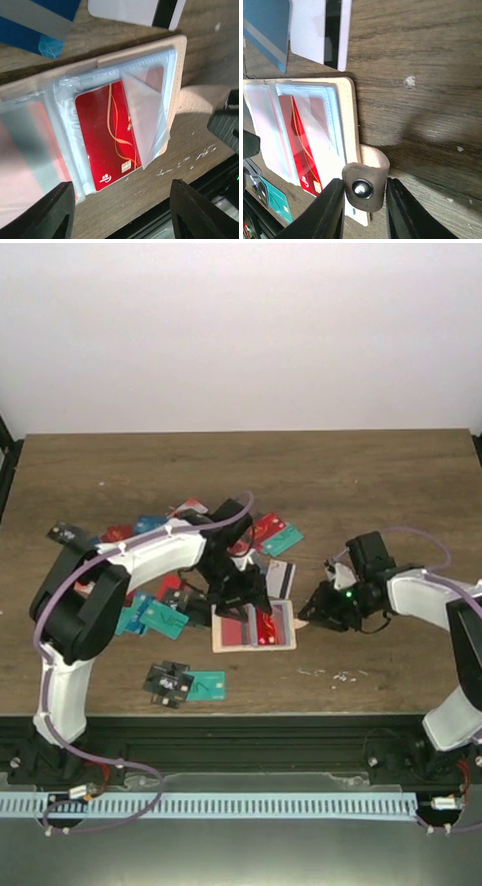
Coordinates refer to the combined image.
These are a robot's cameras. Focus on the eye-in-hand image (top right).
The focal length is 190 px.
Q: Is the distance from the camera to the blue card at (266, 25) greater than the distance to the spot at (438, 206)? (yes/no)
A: Yes.
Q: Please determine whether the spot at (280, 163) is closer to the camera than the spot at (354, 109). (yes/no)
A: No.
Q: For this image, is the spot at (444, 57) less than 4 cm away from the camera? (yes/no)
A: No.
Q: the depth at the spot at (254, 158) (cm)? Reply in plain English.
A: Somewhere near 27.7 cm.
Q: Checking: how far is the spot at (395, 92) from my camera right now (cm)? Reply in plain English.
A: It's 9.2 cm away.
